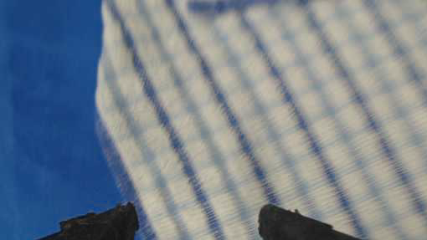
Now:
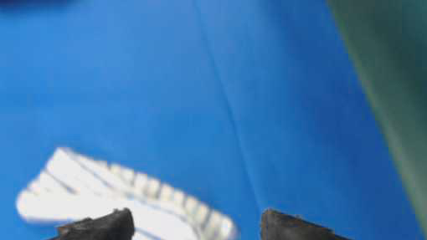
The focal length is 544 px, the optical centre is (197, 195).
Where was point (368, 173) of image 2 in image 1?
out of view
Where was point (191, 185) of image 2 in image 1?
out of view
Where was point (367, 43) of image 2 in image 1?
out of view
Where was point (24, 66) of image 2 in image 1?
out of view
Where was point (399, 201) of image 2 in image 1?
out of view
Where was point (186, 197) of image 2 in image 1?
out of view
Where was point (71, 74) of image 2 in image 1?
out of view
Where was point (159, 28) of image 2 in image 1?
out of view
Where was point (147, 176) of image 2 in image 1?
out of view
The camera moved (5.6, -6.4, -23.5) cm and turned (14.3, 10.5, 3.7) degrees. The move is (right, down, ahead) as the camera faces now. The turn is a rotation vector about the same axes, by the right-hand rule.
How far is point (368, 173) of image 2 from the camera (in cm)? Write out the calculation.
Match in image 1: out of view, so can't triangulate
Estimated depth ≈ 54.6 cm
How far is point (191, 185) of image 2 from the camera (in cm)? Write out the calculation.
Match in image 1: out of view, so can't triangulate
Estimated depth ≈ 52.2 cm
